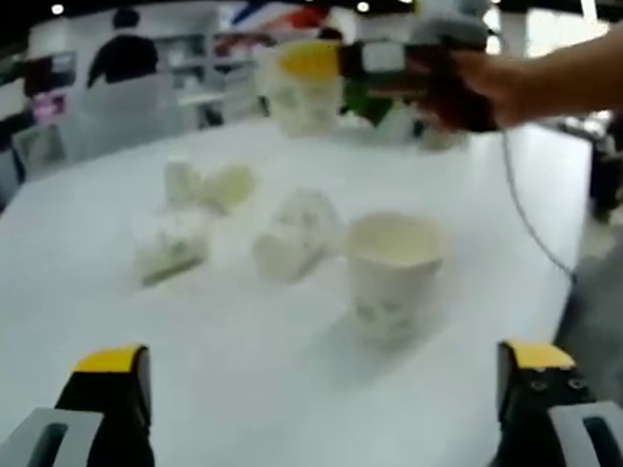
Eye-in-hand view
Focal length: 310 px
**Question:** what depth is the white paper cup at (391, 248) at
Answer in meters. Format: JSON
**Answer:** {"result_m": 0.192}

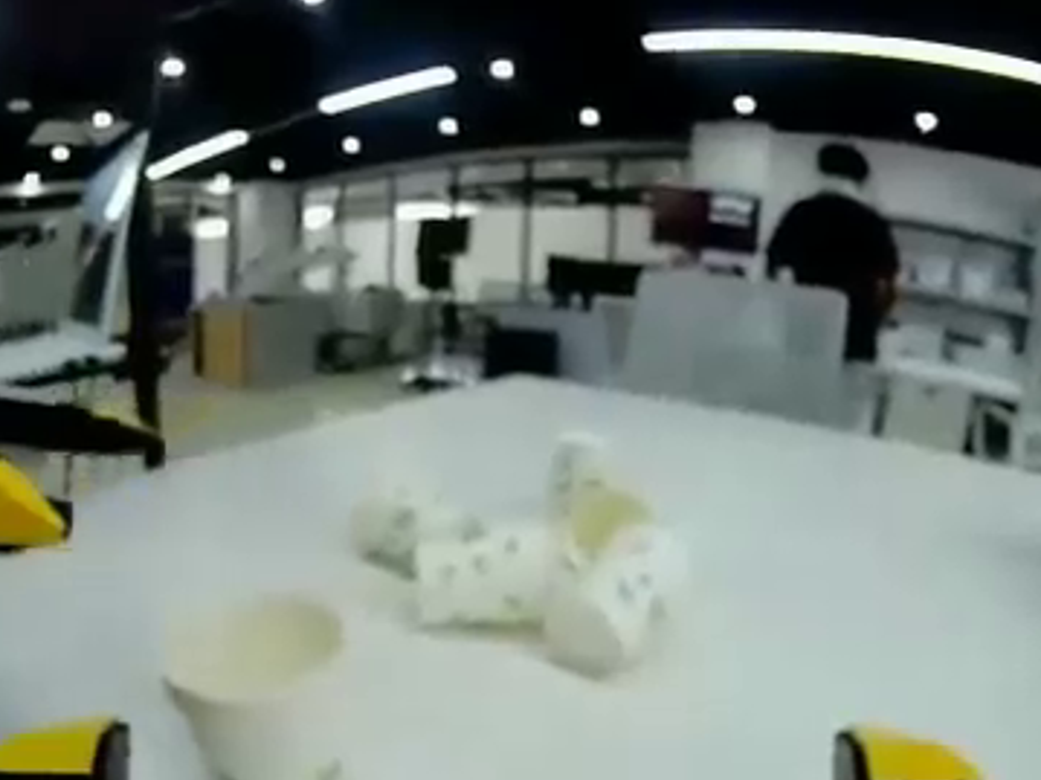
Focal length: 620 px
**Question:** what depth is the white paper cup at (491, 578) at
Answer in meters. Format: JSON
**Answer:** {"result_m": 0.367}

